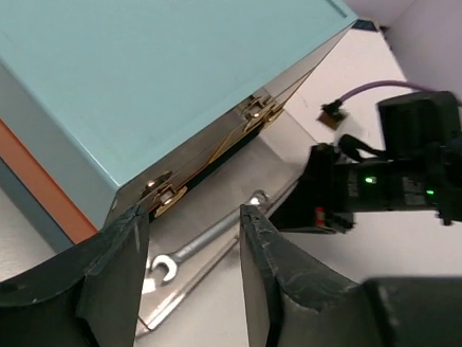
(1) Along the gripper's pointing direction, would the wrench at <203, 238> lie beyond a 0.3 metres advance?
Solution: Nope.
